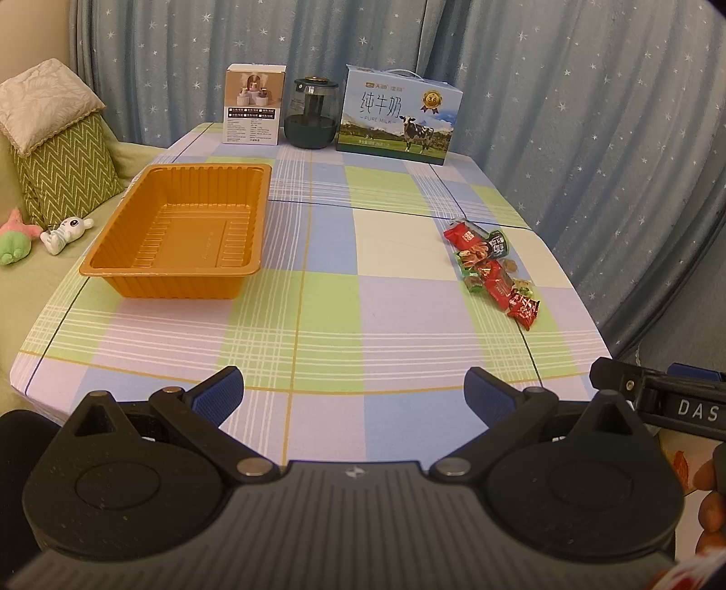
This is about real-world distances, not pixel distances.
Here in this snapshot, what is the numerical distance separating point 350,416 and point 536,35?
1052 mm

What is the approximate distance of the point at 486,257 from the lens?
0.50 meters

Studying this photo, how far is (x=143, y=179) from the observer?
0.43m

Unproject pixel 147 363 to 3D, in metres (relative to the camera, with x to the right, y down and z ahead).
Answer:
(-0.214, 0.079, 0.297)

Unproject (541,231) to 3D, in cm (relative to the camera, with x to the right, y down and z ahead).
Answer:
(66.6, -19.8, 106.6)

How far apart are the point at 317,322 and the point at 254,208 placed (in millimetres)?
230

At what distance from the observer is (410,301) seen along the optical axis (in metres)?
0.43

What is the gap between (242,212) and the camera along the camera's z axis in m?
0.52

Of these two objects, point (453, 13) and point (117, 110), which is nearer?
point (453, 13)

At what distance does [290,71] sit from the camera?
0.92 metres

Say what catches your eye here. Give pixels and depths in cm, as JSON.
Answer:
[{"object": "orange tray", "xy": [182, 229], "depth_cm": 46.0}, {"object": "worktop", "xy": [327, 318], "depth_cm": 39.0}]

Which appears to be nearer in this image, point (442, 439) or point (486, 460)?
point (486, 460)

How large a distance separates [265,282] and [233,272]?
9.0 centimetres

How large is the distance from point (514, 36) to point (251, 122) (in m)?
0.77

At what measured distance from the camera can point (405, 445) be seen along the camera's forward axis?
290 mm

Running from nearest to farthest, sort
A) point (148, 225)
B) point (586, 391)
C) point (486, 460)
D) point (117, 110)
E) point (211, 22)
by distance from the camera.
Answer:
point (486, 460) < point (586, 391) < point (148, 225) < point (211, 22) < point (117, 110)

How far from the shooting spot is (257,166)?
509mm

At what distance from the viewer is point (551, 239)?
1.12m
